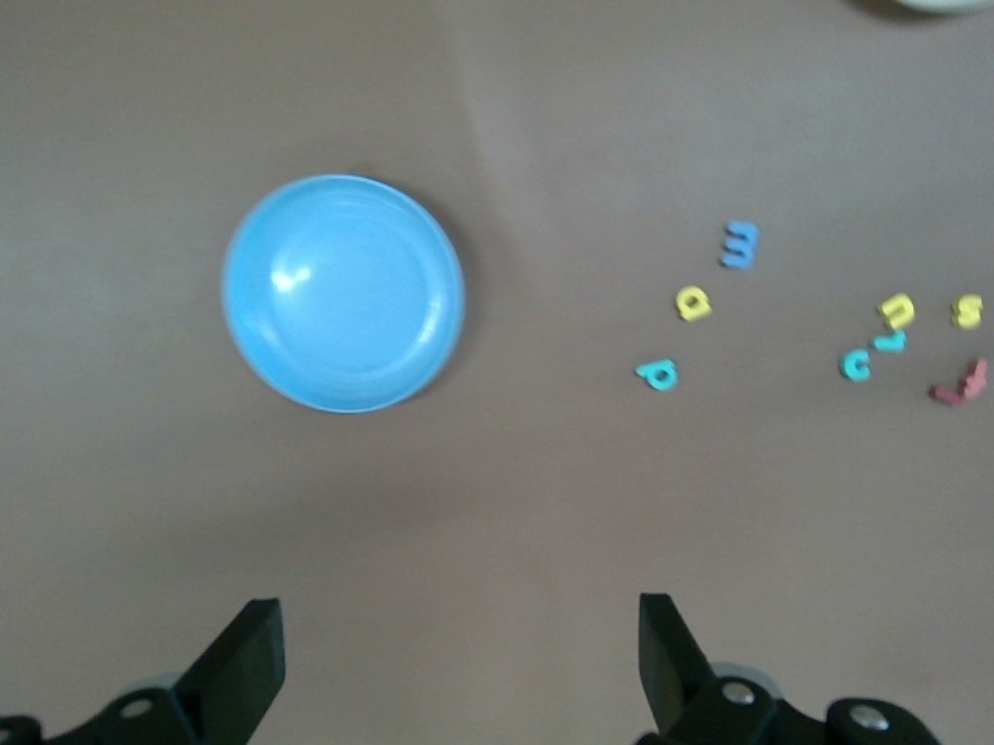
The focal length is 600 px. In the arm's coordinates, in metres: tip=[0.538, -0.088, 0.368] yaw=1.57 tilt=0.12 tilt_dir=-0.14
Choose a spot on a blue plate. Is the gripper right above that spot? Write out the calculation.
Blue plate: pixel (344, 298)
Where the gripper would land: (496, 362)
Offset right in the picture ~ -0.130 m
Offset up in the picture ~ 0.059 m
Picture right, in the arm's axes = (cos(yaw), sin(yaw)) = (cos(1.57), sin(1.57)) = (0.001, 1.000)
Picture up, in the arm's axes = (-sin(yaw), cos(yaw)) = (-1.000, 0.001)
Move = offset right * picture right + offset up * picture up = -0.130 * (0.001, 1.000) + 0.059 * (-1.000, 0.001) = (-0.059, -0.130) m
Target = tip + move = (0.538, -0.088) + (-0.059, -0.130) = (0.479, -0.218) m
Length of the move = sqrt((-0.059)**2 + (-0.130)**2) = 0.143 m
Lined up (within 0.02 m)? 0.143 >= 0.02, so no
